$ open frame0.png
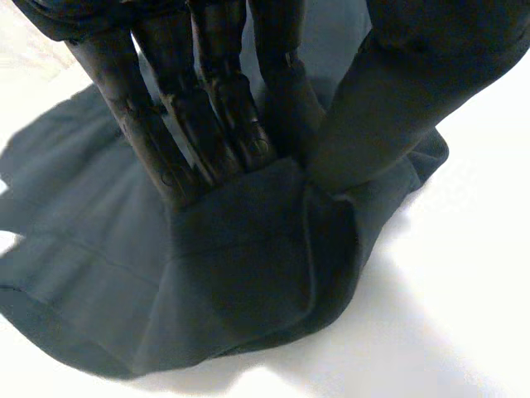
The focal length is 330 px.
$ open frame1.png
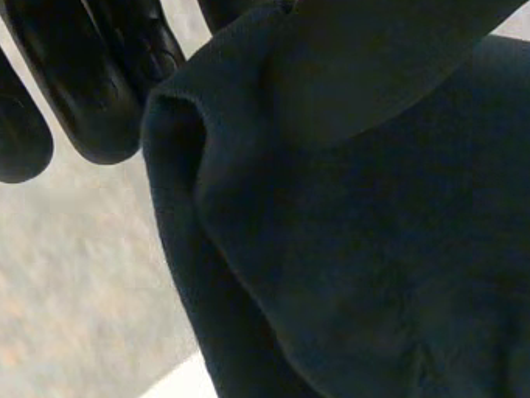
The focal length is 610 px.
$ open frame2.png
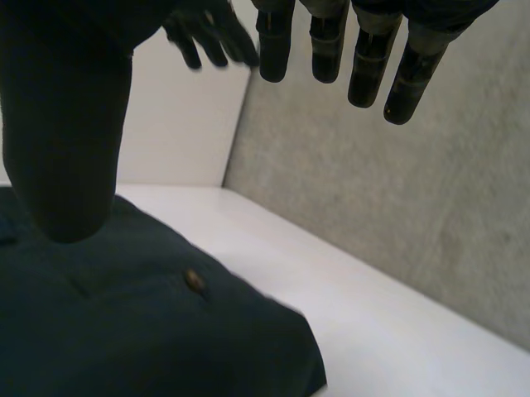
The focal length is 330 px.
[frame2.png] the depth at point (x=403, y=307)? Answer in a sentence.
The image puts point (x=403, y=307) at a depth of 47.1 centimetres.
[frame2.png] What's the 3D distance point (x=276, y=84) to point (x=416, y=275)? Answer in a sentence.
The Euclidean distance from point (x=276, y=84) to point (x=416, y=275) measures 52.1 centimetres.
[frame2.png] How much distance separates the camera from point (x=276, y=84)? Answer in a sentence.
The distance between the lens and point (x=276, y=84) is 78.9 centimetres.
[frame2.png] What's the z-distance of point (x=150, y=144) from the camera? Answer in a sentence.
The camera sees point (x=150, y=144) at a depth of 75.5 centimetres.
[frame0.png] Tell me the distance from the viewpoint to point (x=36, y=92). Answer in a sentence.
Along the camera's viewing axis, point (x=36, y=92) is 68.9 centimetres out.
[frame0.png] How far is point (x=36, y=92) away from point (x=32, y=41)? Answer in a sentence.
The real-world distance between point (x=36, y=92) and point (x=32, y=41) is approximately 9.8 centimetres.
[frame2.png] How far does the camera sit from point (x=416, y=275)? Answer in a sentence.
Point (x=416, y=275) sits 59.1 centimetres from the camera.
